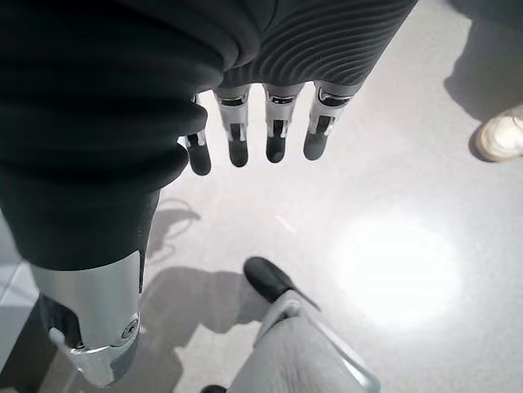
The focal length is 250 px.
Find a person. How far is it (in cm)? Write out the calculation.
Position in the image: (500, 137)
Edge pixels: (497, 115), (497, 161)
Size in pixels = 161 - 115 = 46 px
Physical size ≈ 9.5 cm
Distance = focal length · physical size / size in pixels = 250 · 9.5 / 46 = 51.6 cm
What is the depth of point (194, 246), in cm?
58.7
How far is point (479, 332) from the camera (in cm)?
47.0
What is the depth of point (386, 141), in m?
0.57
